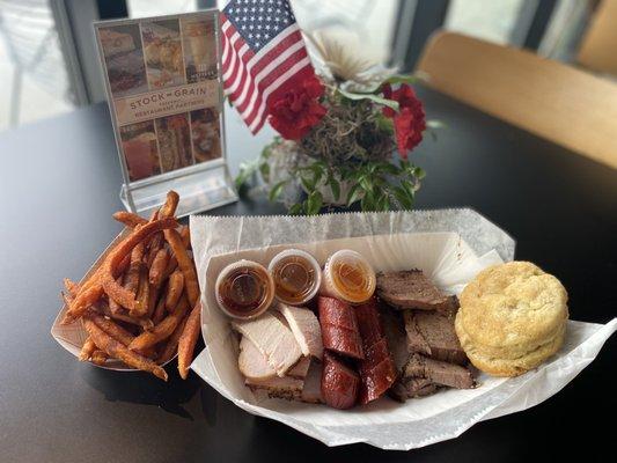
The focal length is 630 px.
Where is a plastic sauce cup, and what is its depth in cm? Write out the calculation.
Pixel: (244, 289)
Edge pixels: (217, 300), (271, 279)
Span in pixels = √((271 - 217)² + (300 - 279)²) = 58 px
True span ≈ 4.1 cm
Distance = focal length × true span / span in pixels = 630 × 4.1 / 58 = 44.5 cm
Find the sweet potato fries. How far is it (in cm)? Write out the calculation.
Pixel: (141, 295)
Edge pixels: (123, 360), (171, 191)
Span in pixels = √((171 - 123)² + (360 - 191)²) = 176 px
True span ≈ 11.9 cm
Distance = focal length × true span / span in pixels = 630 × 11.9 / 176 = 42.6 cm
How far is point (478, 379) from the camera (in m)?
0.428
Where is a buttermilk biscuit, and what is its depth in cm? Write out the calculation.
Pixel: (512, 318)
Edge pixels: (474, 364), (548, 274)
Span in pixels = √((548 - 474)² + (364 - 274)²) = 117 px
True span ≈ 7.8 cm
Distance = focal length × true span / span in pixels = 630 × 7.8 / 117 = 42.0 cm
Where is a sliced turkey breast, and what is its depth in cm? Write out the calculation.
Pixel: (271, 340)
Edge pixels: (233, 320), (296, 362)
Span in pixels = √((296 - 233)² + (362 - 320)²) = 76 px
True span ≈ 5.1 cm
Distance = focal length × true span / span in pixels = 630 × 5.1 / 76 = 42.3 cm
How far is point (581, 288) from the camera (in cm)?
52.4
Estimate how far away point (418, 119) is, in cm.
52.3
